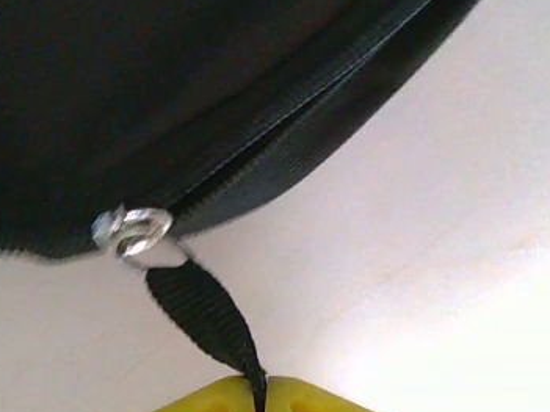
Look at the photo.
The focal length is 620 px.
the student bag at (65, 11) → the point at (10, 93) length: 1.2 inches
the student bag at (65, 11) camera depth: 7.2 inches
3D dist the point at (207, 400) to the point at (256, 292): 4.3 inches
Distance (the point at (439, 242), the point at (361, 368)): 1.9 inches
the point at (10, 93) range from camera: 7.0 inches
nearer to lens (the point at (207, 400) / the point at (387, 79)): the point at (207, 400)
